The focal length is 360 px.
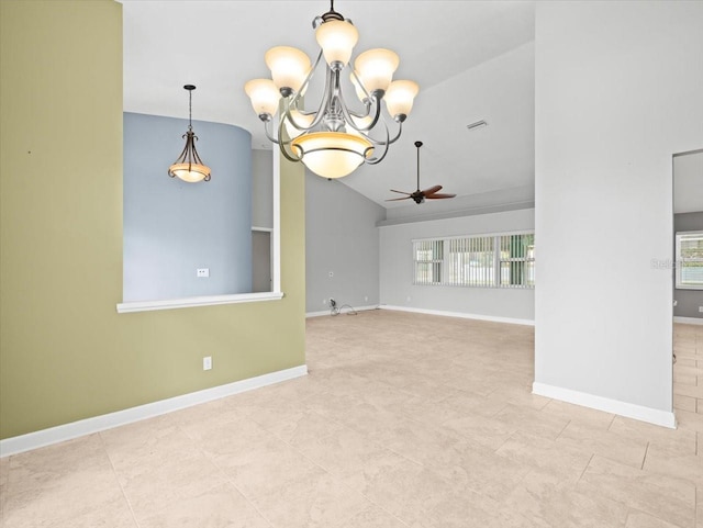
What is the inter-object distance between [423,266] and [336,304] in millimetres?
2438

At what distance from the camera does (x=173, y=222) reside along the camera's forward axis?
5.24 metres

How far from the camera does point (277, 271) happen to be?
372 centimetres

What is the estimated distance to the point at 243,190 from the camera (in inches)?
233

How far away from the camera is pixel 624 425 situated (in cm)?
268

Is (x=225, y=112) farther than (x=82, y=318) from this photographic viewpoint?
Yes

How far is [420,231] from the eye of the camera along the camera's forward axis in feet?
30.1

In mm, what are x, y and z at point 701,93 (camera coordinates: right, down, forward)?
(2493, -1213, 2551)

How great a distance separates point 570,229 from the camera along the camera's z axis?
3135 mm

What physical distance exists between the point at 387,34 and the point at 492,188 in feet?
17.0

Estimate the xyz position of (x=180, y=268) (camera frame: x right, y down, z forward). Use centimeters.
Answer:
(-251, 6, 525)

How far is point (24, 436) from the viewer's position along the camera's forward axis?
7.63 feet

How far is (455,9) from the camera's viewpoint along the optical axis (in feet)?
10.4

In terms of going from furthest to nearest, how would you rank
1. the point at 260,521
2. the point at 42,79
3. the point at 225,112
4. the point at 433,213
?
the point at 433,213
the point at 225,112
the point at 42,79
the point at 260,521

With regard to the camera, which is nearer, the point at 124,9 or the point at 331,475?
the point at 331,475

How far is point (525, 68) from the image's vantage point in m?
4.41

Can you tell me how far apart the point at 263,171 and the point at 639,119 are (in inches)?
237

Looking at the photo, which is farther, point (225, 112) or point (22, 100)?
point (225, 112)

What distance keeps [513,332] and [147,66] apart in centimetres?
668

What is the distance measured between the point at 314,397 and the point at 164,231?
350cm

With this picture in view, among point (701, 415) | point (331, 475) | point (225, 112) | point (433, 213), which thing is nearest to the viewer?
point (331, 475)

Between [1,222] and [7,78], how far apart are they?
92 cm

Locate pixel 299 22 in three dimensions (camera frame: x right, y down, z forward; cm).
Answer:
(-47, -218, 322)
